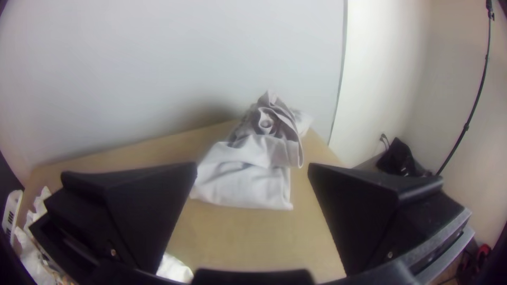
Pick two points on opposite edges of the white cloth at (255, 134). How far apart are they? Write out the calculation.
Actual size ≈ 20.8 cm
Edges: (239, 207), (266, 91)
Size in pixels = √((266 - 239)² + (207 - 91)²) = 119 px
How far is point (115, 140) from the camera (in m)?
0.538
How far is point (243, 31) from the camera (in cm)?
49.9
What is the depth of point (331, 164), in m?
0.347
